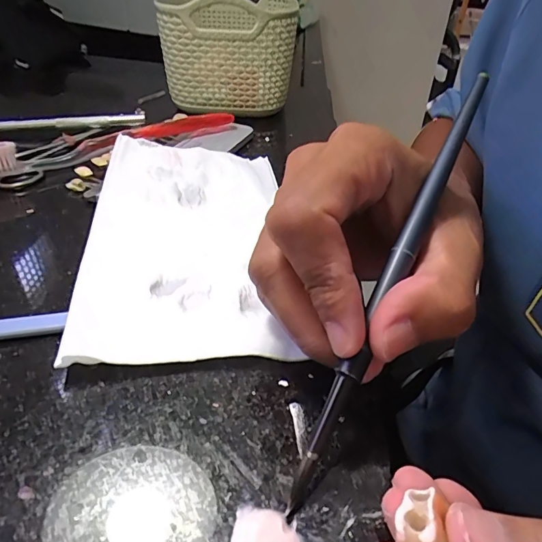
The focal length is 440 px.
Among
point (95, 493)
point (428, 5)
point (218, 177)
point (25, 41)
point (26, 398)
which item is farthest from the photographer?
point (428, 5)

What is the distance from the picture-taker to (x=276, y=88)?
37.2 centimetres

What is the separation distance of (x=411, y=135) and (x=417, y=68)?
17.6 cm

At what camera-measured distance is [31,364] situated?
0.532ft

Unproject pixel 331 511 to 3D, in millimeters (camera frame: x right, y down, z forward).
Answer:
(17, 69, 125)

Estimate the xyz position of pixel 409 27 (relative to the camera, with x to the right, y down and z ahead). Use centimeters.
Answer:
(33.6, -59.1, 105.8)

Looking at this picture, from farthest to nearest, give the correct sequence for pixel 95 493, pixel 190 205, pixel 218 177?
pixel 218 177, pixel 190 205, pixel 95 493

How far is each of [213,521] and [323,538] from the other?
0.100 ft

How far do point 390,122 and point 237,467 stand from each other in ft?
3.891

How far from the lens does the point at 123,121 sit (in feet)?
1.109

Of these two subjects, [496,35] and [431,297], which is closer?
[431,297]

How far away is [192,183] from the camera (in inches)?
10.54

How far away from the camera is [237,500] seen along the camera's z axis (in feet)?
0.414

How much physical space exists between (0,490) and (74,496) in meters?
0.022

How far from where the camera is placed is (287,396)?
156 millimetres

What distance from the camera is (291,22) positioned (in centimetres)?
34.5

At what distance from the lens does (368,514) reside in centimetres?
12.5

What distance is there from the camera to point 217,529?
120 mm

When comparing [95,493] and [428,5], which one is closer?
[95,493]

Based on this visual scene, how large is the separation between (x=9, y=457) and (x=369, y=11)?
1.095 metres

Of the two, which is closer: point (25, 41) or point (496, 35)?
point (496, 35)

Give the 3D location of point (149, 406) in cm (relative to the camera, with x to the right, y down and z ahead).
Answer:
(-4.2, 4.7, 15.0)

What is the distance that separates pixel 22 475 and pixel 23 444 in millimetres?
11
